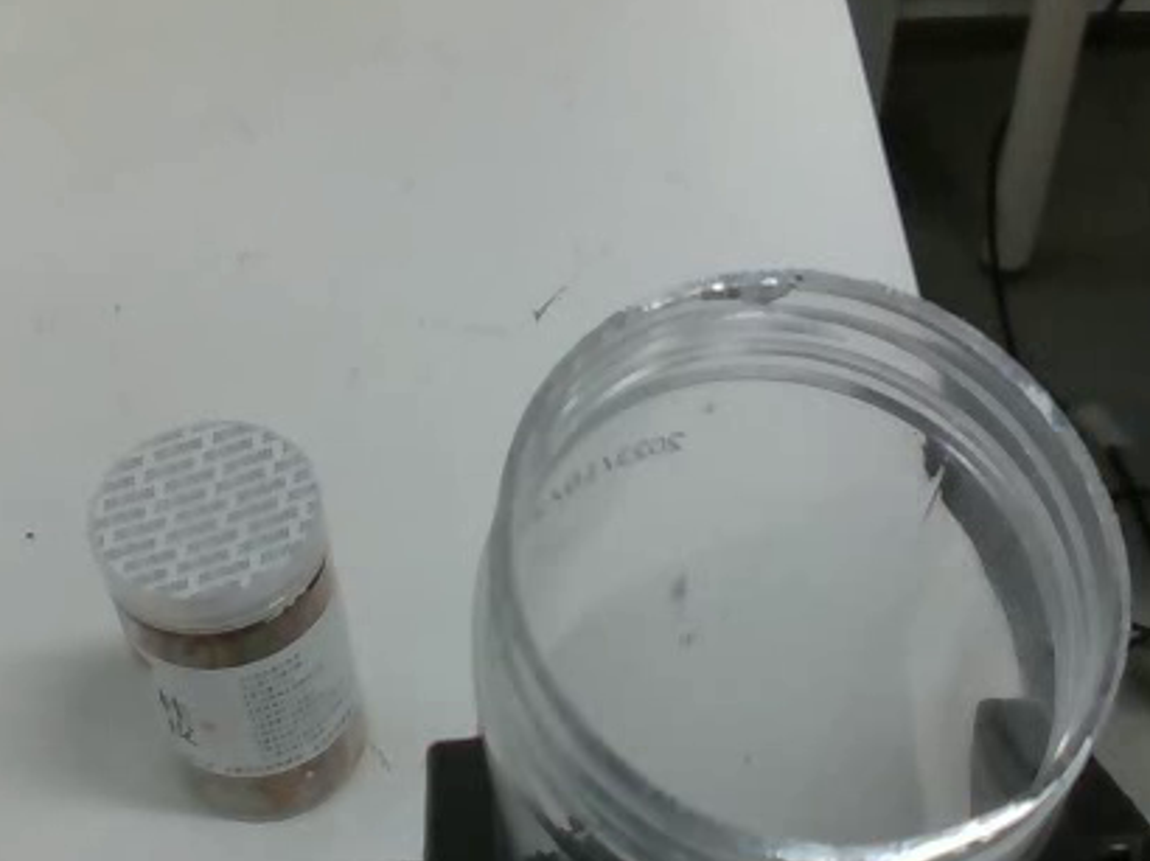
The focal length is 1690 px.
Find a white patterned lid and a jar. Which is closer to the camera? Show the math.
White patterned lid: pixel (203, 520), depth ≈ 45.7 cm
Jar: pixel (809, 441), depth ≈ 19.2 cm
Compare the depths: 19.2 < 45.7
Answer: jar
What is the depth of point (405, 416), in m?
0.634
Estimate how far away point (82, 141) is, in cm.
74.0
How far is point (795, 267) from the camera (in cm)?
66.9
